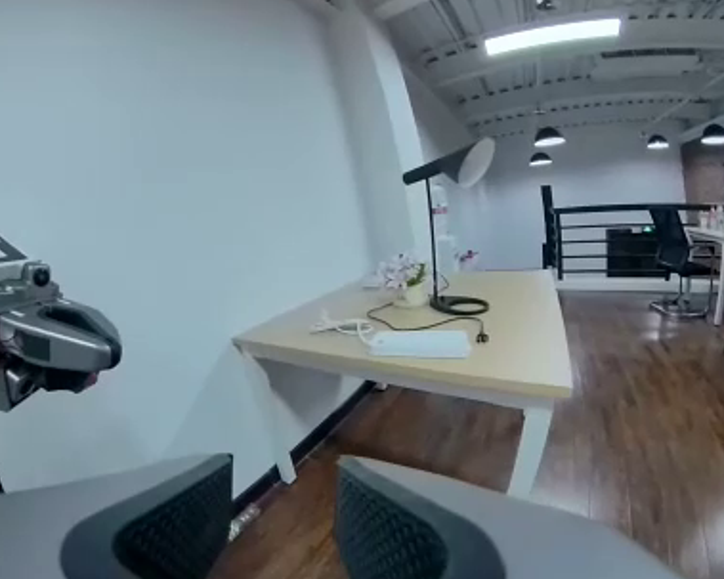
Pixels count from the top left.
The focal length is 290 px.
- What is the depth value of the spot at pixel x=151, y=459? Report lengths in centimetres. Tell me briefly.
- The estimated depth of the spot at pixel x=151, y=459 from the camera is 65.3 cm.
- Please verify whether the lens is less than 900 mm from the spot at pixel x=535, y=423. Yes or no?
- yes
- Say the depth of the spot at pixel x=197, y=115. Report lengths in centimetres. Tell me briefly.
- From the lens, the spot at pixel x=197, y=115 is about 87.4 cm away.
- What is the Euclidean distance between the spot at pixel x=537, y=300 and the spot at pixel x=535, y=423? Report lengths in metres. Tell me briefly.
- From the spot at pixel x=537, y=300 to the spot at pixel x=535, y=423 it is 0.495 m.
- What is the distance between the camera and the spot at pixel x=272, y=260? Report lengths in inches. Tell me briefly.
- Seen from the camera, the spot at pixel x=272, y=260 lies at a depth of 45.8 in.
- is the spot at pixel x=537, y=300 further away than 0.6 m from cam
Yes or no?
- yes
